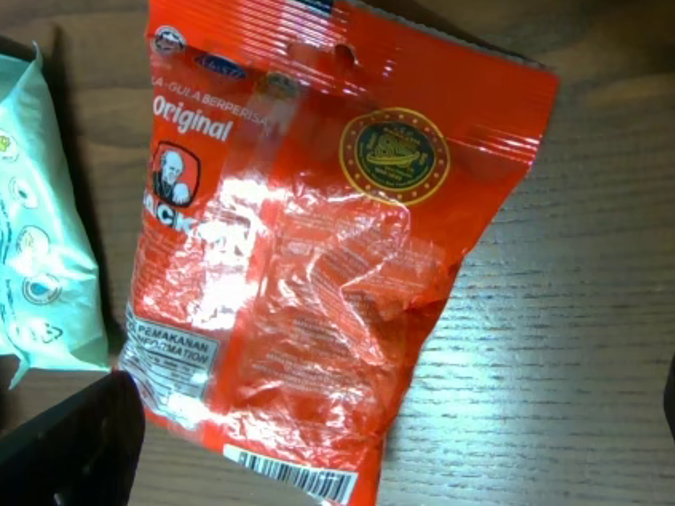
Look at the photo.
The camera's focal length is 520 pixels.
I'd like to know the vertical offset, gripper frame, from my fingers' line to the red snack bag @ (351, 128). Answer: 3.6 centimetres up.
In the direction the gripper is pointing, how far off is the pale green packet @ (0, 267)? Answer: 9.2 centimetres.
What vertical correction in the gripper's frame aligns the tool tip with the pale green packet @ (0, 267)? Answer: 2.5 centimetres down.
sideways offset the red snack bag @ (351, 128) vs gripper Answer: 1.1 centimetres left.
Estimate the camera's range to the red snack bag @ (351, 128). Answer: 13.6 centimetres.
